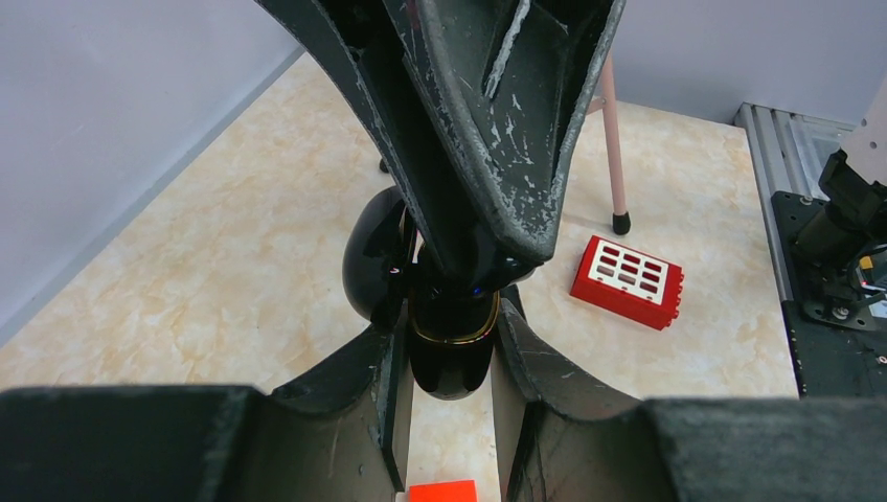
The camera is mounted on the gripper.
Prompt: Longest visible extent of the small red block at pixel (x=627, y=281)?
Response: 10.0 centimetres.

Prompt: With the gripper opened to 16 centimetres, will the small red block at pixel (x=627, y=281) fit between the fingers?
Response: Yes.

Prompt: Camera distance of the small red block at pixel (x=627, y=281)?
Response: 44.8 centimetres.

